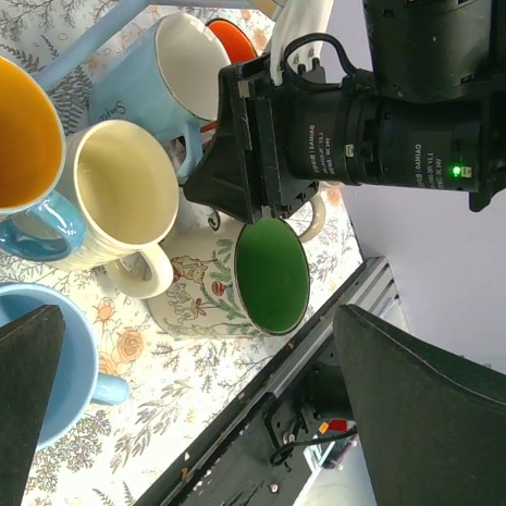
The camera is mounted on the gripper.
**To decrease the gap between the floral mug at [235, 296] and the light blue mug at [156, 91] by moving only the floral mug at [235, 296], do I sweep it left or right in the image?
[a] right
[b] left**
b

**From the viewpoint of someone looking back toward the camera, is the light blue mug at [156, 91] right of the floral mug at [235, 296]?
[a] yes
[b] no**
a

